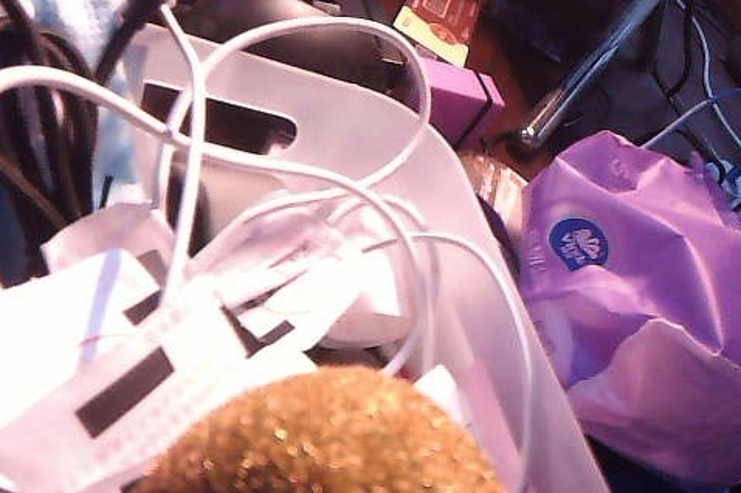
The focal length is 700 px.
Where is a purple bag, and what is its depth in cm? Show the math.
Position in the image: (642, 279)
Edge pixels: (579, 143), (732, 484)
Span in the image = √((732 - 579)² + (484 - 143)²) = 374 px
Actual span ≈ 16.0 cm
Depth = focal length · actual span / span in the image = 700 · 16.0 / 374 = 29.9 cm
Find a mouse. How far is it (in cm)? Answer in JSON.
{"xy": [341, 55], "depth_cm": 34.1}
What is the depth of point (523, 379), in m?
0.20
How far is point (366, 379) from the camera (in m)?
0.09
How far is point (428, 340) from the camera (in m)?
0.22
